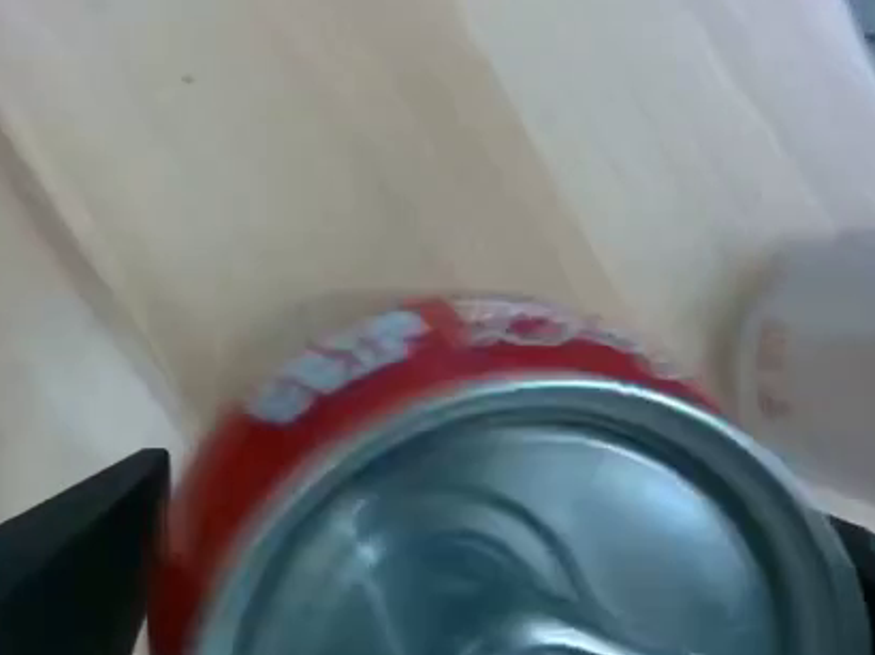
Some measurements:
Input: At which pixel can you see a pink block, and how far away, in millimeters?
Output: Pink block not found.
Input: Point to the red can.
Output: x=491, y=545
